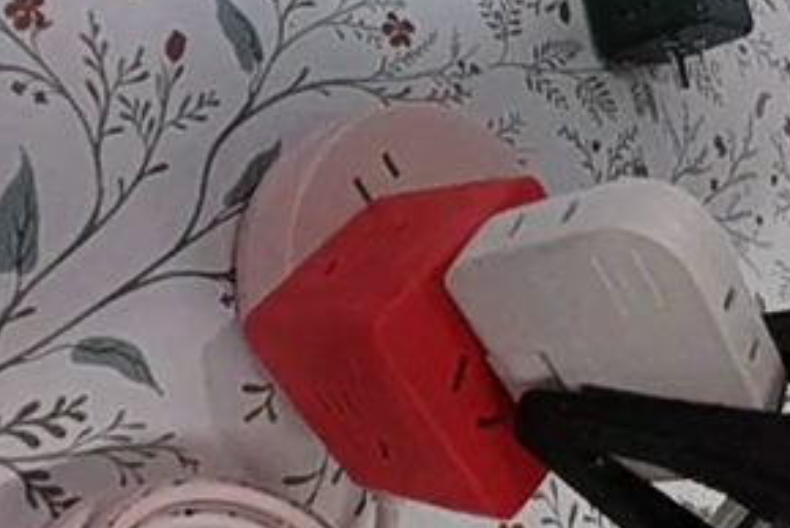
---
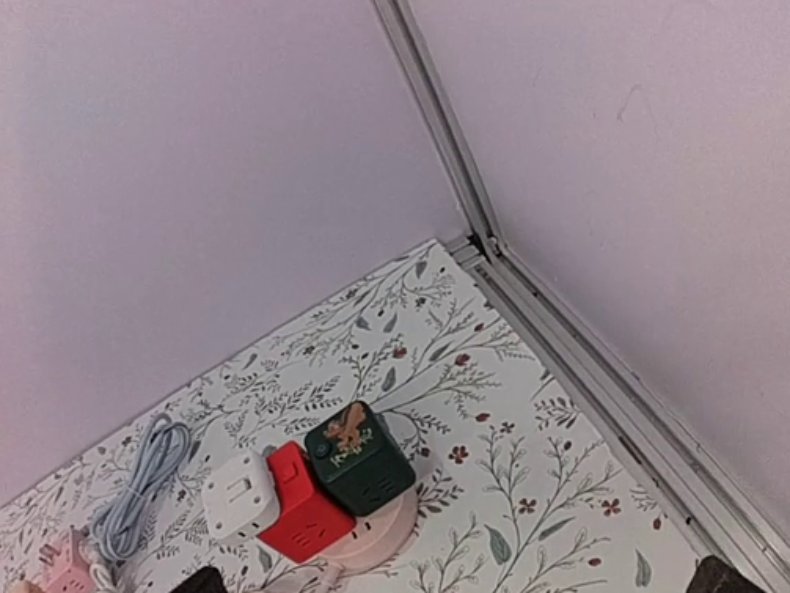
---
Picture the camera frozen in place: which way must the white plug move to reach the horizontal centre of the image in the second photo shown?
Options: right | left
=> right
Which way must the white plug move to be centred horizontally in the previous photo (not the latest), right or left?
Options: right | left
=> left
